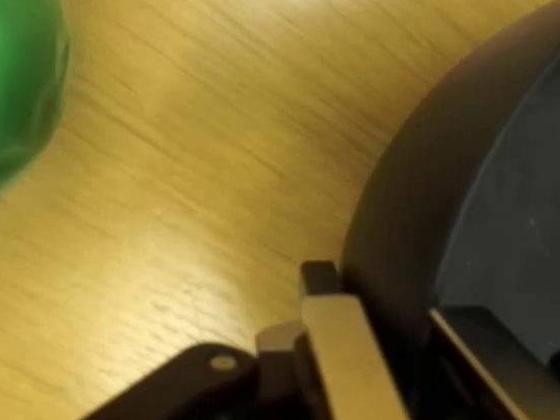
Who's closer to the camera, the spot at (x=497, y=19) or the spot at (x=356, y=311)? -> The spot at (x=356, y=311)
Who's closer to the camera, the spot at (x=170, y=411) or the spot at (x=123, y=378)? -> The spot at (x=170, y=411)
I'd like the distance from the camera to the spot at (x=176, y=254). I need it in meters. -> 0.204 m
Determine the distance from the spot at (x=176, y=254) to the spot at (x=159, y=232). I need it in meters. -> 0.008 m
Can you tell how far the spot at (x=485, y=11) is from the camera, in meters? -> 0.214 m
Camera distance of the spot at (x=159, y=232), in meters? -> 0.201 m
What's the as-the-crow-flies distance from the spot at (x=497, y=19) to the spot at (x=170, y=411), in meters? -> 0.160 m
